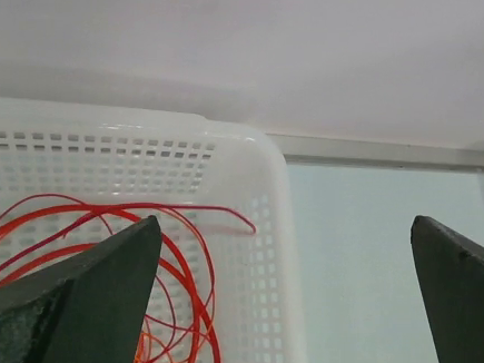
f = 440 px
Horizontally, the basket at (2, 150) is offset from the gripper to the left.
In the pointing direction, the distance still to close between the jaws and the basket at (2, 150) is 11 cm.
